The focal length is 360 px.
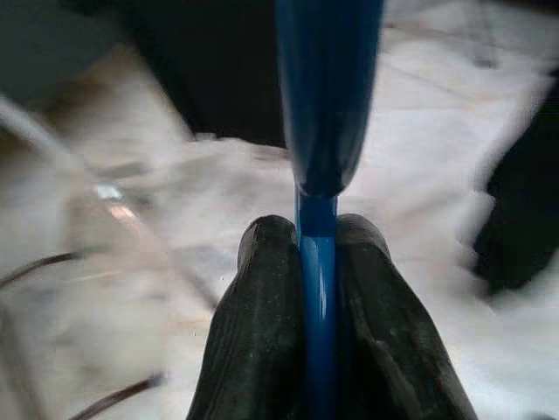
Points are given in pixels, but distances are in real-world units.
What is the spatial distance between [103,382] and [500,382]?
34.98 inches

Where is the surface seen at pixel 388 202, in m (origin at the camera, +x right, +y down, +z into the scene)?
(0.278, -0.017, 0.935)

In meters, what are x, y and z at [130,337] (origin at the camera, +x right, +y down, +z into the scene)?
(-0.381, 0.322, 0.887)

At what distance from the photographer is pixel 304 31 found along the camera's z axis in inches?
2.47

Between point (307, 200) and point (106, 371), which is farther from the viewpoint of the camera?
point (106, 371)

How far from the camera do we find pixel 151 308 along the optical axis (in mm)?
911

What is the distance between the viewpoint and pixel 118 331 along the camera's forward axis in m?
0.899

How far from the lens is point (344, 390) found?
6.3 centimetres

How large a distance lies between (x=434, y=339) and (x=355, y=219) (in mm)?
33

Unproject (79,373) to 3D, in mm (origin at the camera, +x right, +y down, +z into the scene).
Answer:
(-502, 405, 870)

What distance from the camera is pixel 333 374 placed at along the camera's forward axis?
66mm

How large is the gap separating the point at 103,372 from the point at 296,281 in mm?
985

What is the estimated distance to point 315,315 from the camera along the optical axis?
0.226 ft

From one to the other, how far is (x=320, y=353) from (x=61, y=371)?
1.055 meters

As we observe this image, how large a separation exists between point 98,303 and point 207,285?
0.306m

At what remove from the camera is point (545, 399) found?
2.275 feet

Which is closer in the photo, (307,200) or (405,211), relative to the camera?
(307,200)

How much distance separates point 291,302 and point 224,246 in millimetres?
911

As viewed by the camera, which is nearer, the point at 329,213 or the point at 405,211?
the point at 329,213

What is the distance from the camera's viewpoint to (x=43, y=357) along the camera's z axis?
903mm

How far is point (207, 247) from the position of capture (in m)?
0.967
